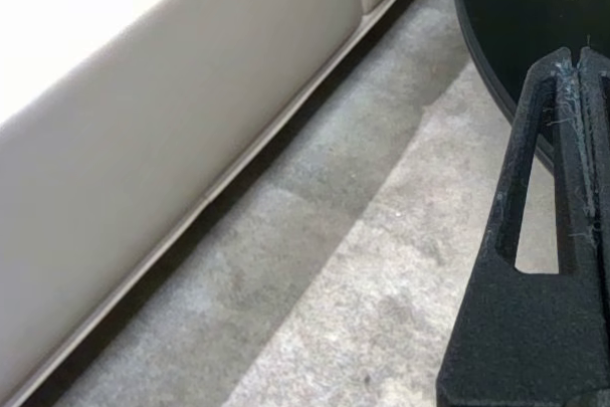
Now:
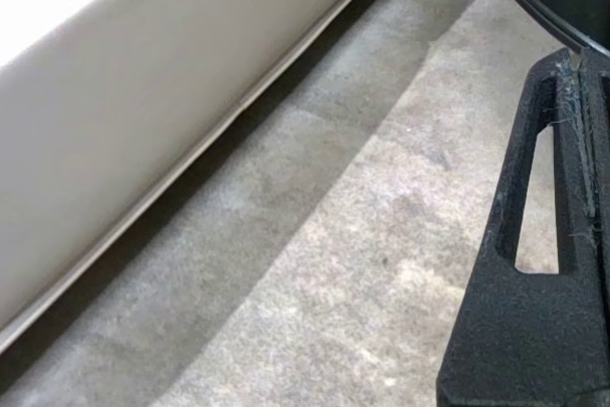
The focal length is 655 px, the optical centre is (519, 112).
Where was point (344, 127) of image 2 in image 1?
[326, 209]
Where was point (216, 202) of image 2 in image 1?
[180, 302]
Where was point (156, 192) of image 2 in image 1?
[102, 310]
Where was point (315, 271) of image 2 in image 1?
[287, 392]
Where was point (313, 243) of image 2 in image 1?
[286, 356]
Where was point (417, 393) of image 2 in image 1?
out of view
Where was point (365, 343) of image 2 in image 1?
out of view
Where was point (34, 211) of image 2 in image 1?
out of view
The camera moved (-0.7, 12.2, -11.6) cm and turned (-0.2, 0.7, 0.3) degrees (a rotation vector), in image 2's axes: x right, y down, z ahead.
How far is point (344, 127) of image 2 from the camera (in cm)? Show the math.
Same point in image 1: (326, 209)
Lens distortion: small
Corrected for the turn = (326, 209) rotated by (0.2, -0.7, -0.3) degrees = (318, 208)
Disparity in y = 208 - 127 = 81 px
Pixels from centre = 208 - 112 = 96 px
Depth = (focal length * move down - pixels from centre * move ahead) / disparity = (655 * 12.2 - 96 * (-11.6)) / 81 = (7991 - (-1113.6)) / 81 = 9104.6 / 81 = 112.4 cm
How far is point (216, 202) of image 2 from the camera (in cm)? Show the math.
Same point in image 1: (180, 302)
Lens distortion: small
Corrected for the turn = (180, 302) rotated by (0.2, -0.7, -0.3) degrees = (171, 303)
Disparity in y = 303 - 202 = 101 px
Pixels from centre = 303 - 112 = 191 px
Depth = (focal length * move down - pixels from centre * move ahead) / disparity = (655 * 12.2 - 191 * (-11.6)) / 101 = (7991 - (-2215.6)) / 101 = 10206.6 / 101 = 101.1 cm
